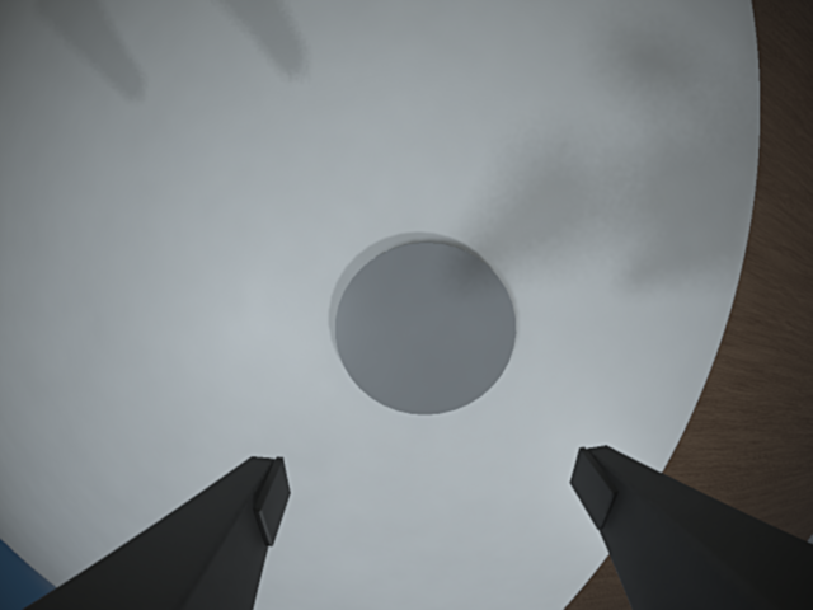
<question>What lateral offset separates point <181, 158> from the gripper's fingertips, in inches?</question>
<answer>left by 5 inches</answer>
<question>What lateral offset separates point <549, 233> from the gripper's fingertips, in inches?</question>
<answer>right by 3 inches</answer>
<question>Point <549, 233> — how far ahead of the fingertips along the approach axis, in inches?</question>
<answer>4 inches</answer>
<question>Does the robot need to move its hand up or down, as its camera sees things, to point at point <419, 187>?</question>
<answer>up</answer>
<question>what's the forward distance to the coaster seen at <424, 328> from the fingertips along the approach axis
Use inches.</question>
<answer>4 inches</answer>
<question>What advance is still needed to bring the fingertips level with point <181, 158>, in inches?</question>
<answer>5 inches</answer>
